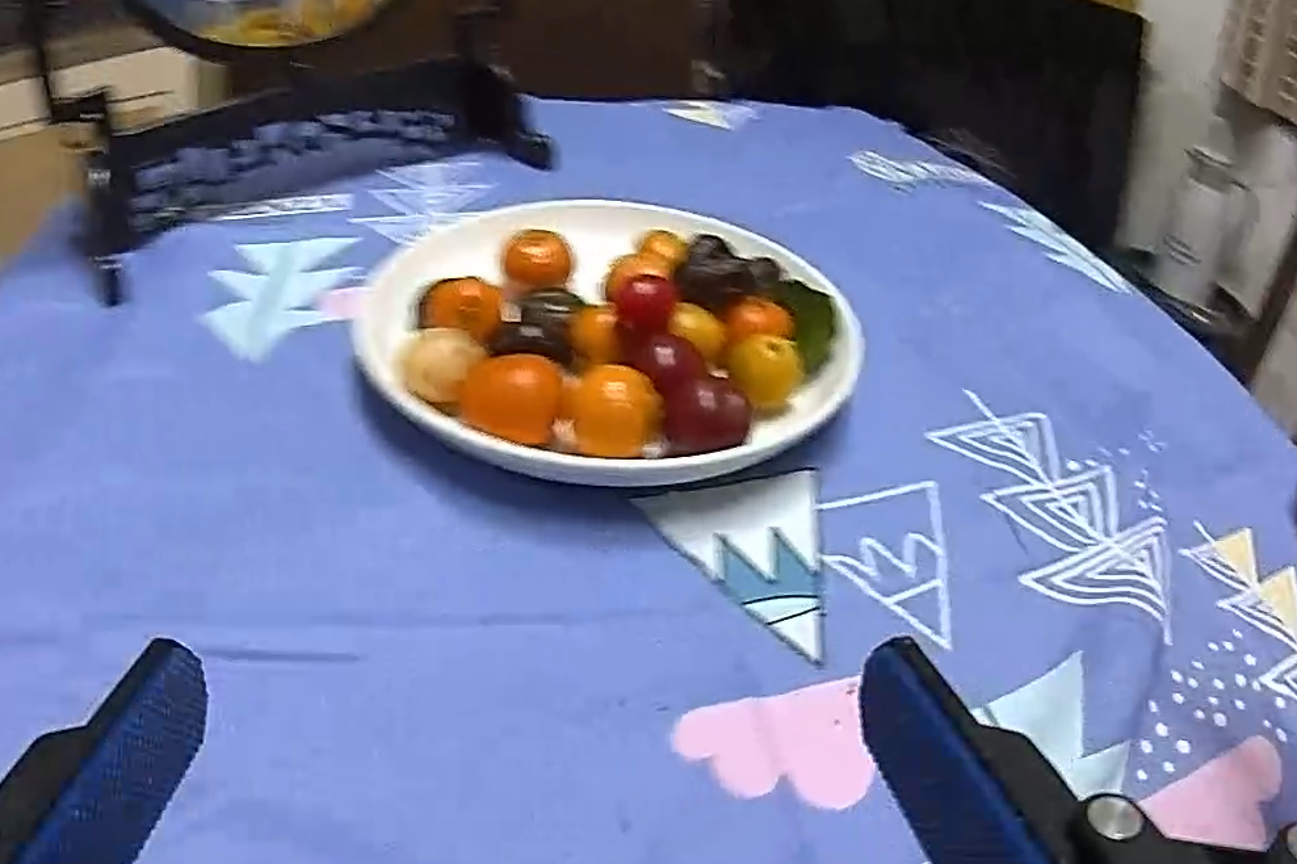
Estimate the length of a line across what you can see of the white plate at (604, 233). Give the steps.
Physical size ≈ 24.9 cm
Opposite edges: (356, 316), (858, 371)
Size in pixels = √((858 − 356)² + (371 − 316)²) = 505 px
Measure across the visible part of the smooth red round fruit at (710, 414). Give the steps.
Physical size ≈ 3.6 cm
Opposite edges: (664, 414), (751, 414)
Size in pixels = 751 − 664 = 87 px
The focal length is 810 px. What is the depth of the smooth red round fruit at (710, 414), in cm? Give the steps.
Depth = focal length × physical size / size in pixels = 810 × 3.6 / 87 = 33.5 cm
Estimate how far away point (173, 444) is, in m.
0.372
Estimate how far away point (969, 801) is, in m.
0.072
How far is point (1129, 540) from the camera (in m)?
0.302
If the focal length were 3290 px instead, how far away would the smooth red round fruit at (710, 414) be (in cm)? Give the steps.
Depth = focal length × physical size / size in pixels = 3290 × 3.6 / 87 = 136.1 cm
